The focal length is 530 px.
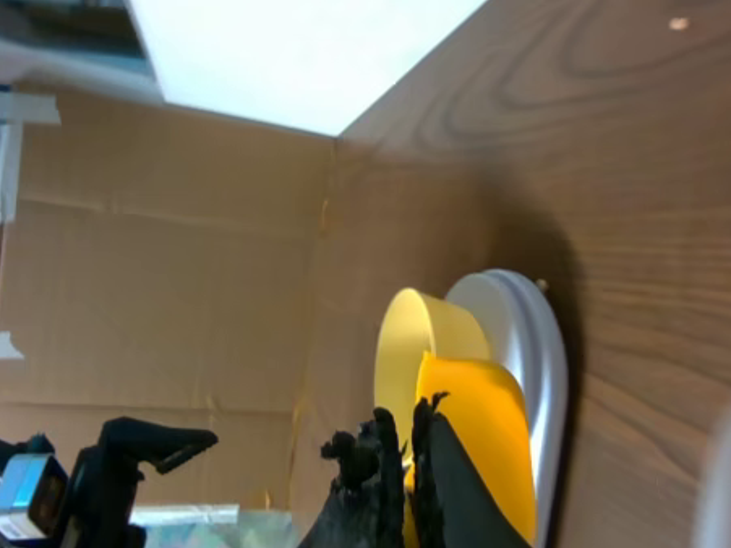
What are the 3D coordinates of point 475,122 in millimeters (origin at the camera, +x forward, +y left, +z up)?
(489, -104, 143)

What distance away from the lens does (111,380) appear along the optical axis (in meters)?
1.051

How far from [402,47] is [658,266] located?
1.588 feet

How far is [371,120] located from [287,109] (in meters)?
0.209

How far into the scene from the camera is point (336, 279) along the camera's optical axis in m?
0.959

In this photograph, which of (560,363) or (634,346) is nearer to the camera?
(634,346)

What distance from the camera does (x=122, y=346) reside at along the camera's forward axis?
1.053m

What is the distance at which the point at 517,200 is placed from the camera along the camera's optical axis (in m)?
0.401

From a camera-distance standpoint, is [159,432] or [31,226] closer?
[159,432]

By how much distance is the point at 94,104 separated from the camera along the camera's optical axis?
1021mm

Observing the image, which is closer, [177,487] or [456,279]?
[456,279]

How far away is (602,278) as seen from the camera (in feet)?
0.990

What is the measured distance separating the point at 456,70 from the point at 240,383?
31.63 inches

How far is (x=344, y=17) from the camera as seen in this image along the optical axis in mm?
589

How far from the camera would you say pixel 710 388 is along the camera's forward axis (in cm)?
22.6

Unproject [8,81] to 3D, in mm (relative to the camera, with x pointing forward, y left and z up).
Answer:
(989, 655, 354)

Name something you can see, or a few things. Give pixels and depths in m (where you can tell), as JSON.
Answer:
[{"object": "bowl", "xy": [404, 331], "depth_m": 0.406}, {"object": "yellow scoop", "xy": [485, 451]}]

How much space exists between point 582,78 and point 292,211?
83.6 centimetres
